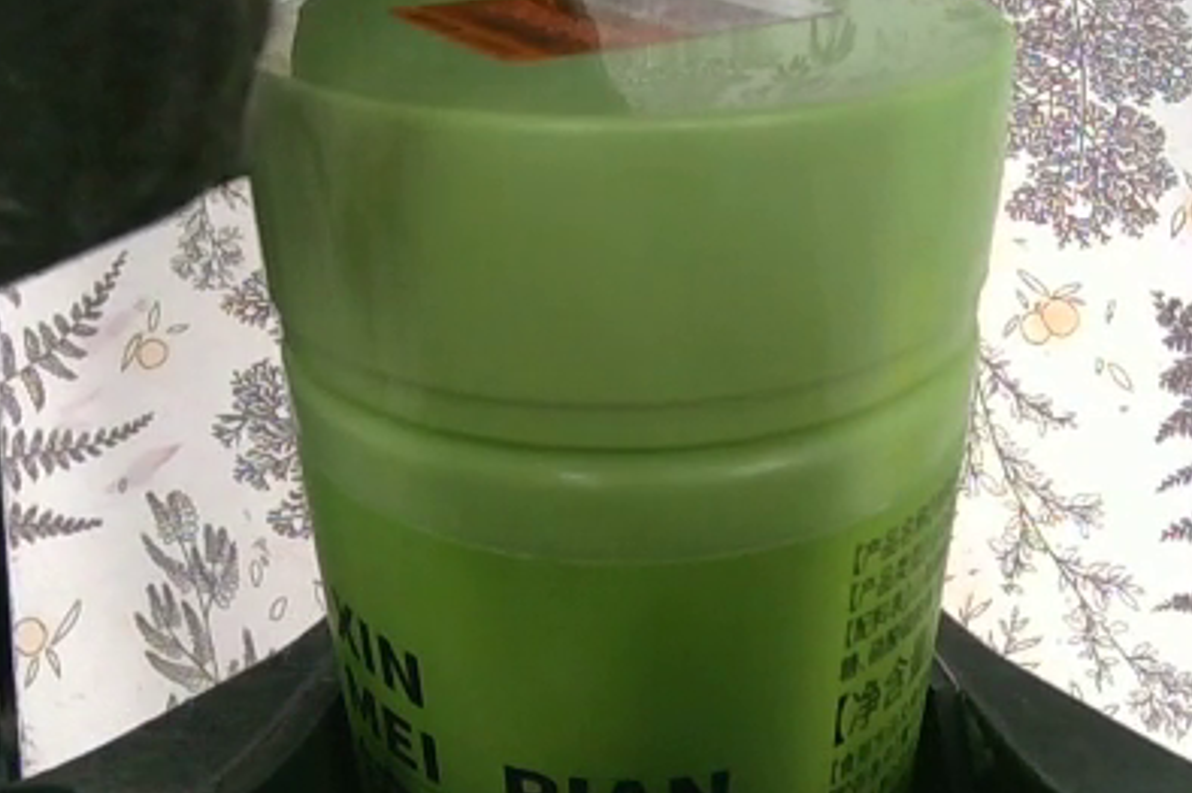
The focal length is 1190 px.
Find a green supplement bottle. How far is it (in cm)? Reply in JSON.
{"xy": [624, 222], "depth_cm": 5.9}
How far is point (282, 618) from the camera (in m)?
0.282
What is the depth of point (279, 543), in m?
0.286
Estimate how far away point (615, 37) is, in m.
0.072
